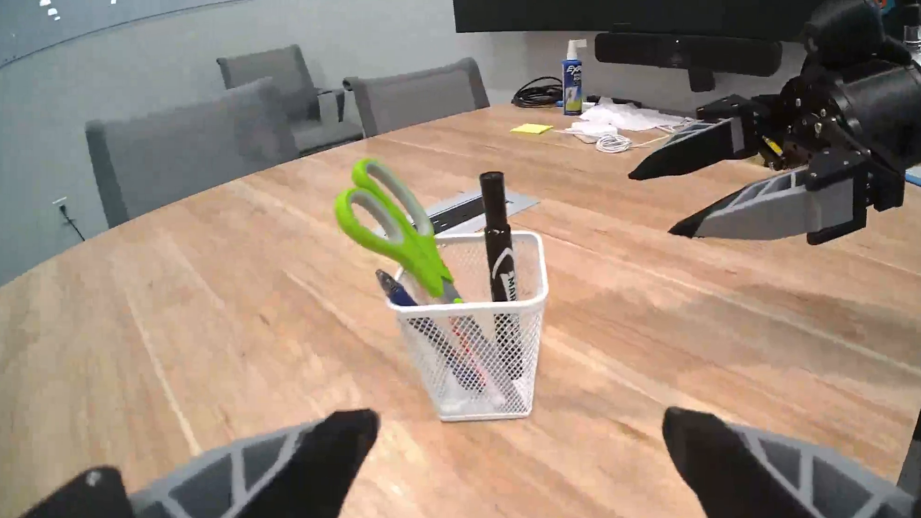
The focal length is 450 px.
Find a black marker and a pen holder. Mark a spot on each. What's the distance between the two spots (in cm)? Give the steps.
Black marker: pixel (500, 251), depth ≈ 29.8 cm
Pen holder: pixel (474, 351), depth ≈ 27.9 cm
Difference across the image ≈ 6.5 cm
Depth difference = 29.8 − 27.9 = 1.9 cm
Total distance = √(difference across the image² + depth difference²) = √(6.5² + 1.9²) = 6.8 cm
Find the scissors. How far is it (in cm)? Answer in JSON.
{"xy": [408, 242], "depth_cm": 29.6}
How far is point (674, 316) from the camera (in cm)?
42.5
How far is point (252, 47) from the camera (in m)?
2.158
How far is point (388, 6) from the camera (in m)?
1.798
